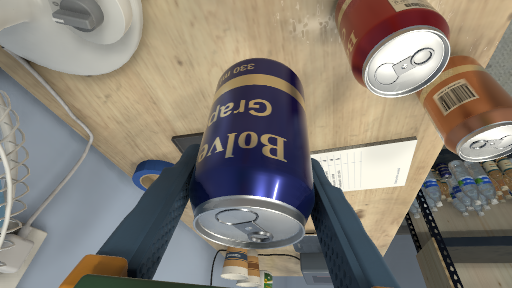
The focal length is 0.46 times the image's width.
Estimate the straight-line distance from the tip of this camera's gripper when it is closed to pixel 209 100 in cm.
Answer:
21.4

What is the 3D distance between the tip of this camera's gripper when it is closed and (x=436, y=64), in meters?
0.148

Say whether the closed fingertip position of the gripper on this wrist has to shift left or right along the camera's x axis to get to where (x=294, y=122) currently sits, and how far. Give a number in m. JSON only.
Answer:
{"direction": "right", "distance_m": 0.023}

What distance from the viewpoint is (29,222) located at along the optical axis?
1.094 ft

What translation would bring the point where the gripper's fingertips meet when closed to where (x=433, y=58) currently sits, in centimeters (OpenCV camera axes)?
(12.6, -7.2, 0.1)

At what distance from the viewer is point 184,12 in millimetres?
262

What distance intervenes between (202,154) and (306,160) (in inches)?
2.08

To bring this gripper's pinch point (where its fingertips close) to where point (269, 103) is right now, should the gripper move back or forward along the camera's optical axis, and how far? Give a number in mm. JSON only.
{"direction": "back", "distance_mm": 37}

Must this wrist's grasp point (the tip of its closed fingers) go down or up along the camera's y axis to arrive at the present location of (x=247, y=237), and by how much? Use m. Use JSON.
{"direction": "down", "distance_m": 0.037}

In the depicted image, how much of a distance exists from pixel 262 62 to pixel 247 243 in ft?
0.366

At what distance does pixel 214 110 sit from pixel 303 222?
0.259 ft

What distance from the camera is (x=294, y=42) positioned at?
0.281 metres

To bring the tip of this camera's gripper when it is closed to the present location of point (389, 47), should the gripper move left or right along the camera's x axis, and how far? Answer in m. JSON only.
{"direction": "right", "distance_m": 0.093}

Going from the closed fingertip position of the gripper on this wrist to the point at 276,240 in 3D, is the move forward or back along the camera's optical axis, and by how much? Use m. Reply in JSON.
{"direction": "back", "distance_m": 0.033}

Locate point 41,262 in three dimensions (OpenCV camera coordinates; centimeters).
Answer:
(-32.4, 17.9, 36.5)

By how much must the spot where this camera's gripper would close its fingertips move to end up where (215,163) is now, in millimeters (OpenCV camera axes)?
(-16, -4, -59)

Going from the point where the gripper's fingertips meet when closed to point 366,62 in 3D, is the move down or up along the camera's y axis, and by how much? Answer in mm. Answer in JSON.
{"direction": "up", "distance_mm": 71}

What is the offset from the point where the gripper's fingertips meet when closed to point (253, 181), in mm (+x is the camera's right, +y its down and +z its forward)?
(1, 3, -66)

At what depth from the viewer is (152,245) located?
0.081 metres

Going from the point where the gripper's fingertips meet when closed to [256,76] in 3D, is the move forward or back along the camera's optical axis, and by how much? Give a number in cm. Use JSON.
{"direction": "back", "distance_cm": 2.2}
